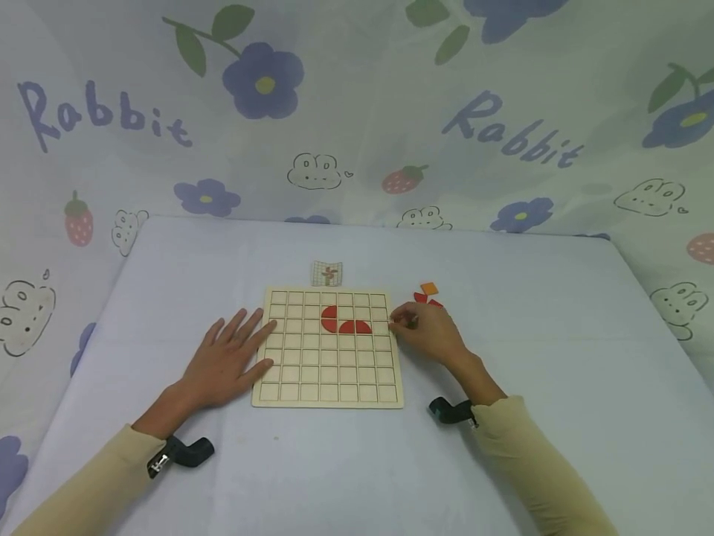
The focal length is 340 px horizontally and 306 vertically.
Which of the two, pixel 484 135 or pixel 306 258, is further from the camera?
pixel 306 258

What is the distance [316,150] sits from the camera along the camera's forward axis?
0.55 meters

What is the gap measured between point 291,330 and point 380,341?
5.79 inches

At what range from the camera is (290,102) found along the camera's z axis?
47.3 cm

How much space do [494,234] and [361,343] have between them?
0.42m

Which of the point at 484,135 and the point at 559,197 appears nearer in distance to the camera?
the point at 484,135

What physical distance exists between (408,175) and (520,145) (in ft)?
0.57

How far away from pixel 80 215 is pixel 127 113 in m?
0.18

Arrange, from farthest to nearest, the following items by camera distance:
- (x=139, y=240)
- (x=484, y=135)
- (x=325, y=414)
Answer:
1. (x=139, y=240)
2. (x=484, y=135)
3. (x=325, y=414)

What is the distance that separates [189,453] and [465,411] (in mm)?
361

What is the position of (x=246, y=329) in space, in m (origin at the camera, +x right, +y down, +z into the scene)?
(-0.176, 0.110, 0.538)

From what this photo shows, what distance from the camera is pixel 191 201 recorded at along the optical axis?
627 millimetres

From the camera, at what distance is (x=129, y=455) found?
0.37 m

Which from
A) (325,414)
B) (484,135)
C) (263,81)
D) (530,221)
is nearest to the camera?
(263,81)

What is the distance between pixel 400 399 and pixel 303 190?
16.67 inches

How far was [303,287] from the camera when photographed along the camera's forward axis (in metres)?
0.61

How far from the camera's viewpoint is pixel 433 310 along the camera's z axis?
0.54 metres

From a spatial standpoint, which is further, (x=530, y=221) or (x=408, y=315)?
(x=530, y=221)

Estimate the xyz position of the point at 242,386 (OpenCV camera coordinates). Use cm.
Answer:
(-16.3, 18.8, 48.0)

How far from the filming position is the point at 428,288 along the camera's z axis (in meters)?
0.65

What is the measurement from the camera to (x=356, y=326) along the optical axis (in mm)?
577

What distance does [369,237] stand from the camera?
0.72 meters

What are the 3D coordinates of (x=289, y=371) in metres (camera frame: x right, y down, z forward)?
(-0.102, 0.174, 0.516)
